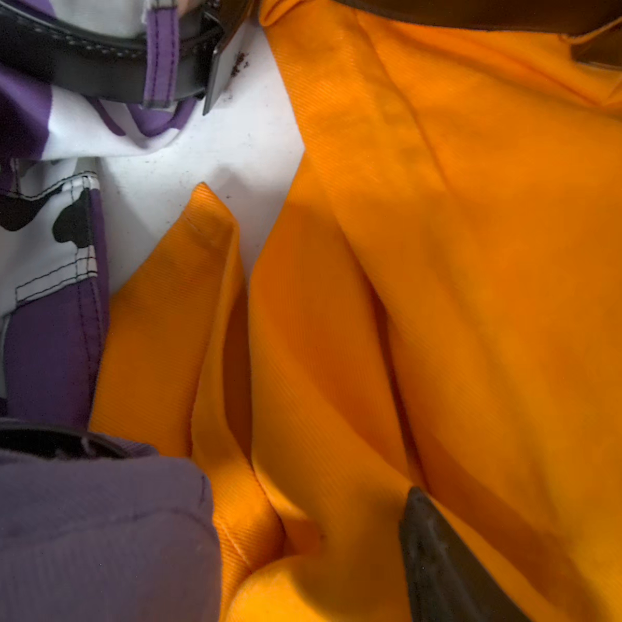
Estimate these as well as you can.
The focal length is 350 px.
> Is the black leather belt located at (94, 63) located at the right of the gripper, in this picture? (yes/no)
no
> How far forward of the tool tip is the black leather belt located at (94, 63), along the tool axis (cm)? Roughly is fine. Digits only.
9
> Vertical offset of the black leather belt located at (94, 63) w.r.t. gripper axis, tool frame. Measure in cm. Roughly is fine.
11 up
